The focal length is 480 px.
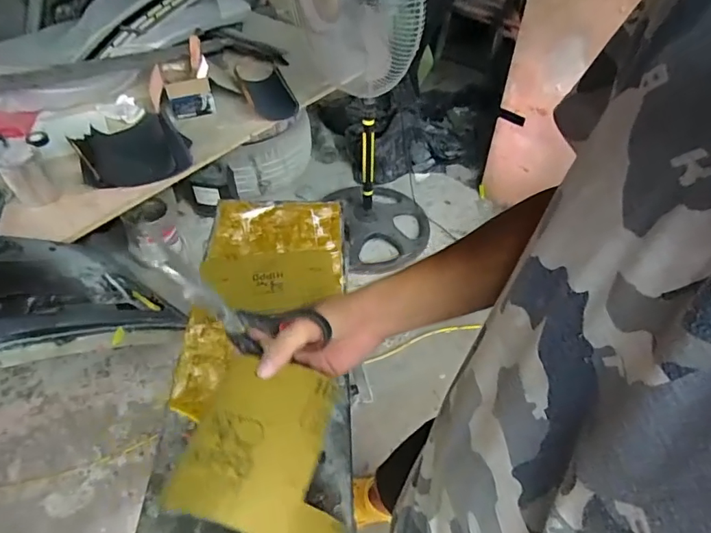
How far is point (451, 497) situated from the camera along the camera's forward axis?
312mm

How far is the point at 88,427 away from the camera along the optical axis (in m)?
1.40

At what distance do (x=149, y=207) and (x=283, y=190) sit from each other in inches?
21.27

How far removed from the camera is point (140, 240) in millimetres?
1606

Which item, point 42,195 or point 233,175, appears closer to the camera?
point 42,195

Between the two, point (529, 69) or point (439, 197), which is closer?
point (529, 69)

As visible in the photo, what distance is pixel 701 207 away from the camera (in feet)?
0.58

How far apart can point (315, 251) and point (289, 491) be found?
0.54 meters

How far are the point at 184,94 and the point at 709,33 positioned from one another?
154.1 cm

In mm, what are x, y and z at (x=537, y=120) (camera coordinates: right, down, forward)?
(631, -507, 1657)

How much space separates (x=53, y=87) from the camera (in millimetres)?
1540

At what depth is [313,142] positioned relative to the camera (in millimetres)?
2044

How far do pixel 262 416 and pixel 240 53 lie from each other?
5.333 ft

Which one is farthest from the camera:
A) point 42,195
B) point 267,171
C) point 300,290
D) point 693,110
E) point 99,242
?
point 267,171

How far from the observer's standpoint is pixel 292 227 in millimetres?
915

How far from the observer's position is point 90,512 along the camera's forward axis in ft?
3.86

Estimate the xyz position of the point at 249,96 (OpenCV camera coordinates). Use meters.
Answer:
(-0.332, -0.539, 1.559)

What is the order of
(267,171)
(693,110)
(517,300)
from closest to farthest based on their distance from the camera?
(693,110) → (517,300) → (267,171)

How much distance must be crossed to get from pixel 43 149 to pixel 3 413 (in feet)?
2.46

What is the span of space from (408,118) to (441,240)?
63.0 centimetres

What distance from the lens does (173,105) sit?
1538mm

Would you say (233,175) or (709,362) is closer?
(709,362)

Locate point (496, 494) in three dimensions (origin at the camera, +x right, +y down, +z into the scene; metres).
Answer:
(0.080, 0.129, 0.268)
